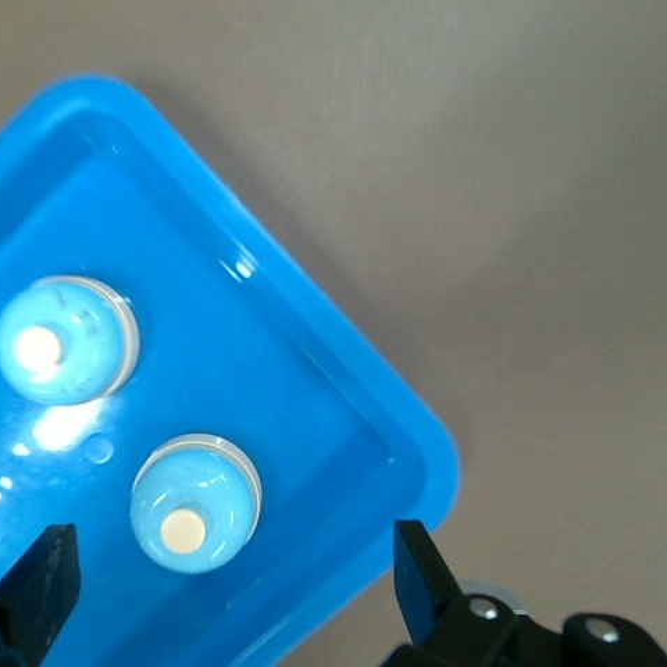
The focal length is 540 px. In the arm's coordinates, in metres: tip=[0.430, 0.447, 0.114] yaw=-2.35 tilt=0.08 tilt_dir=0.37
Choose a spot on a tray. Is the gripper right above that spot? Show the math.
Tray: at (88, 188)
Going straight down, the gripper lands at: (264, 433)
Error right in the image ≈ -0.085 m
Error up in the image ≈ 0.125 m
Image right, in the arm's axes = (cos(yaw), sin(yaw)) = (cos(-2.35), sin(-2.35)) = (-0.703, -0.711)
Image up, in the arm's axes = (-sin(yaw), cos(yaw)) = (0.711, -0.703)
Move = error right × image right + error up × image up = -0.085 × (-0.703, -0.711) + 0.125 × (0.711, -0.703) = (0.149, -0.027) m
Target = tip + move = (0.430, 0.447) + (0.149, -0.027) = (0.579, 0.420) m
Length of the move = √(0.149² + (-0.027)²) = 0.151 m
Lined up (within 0.02 m)? 0.151 ≥ 0.02, so no
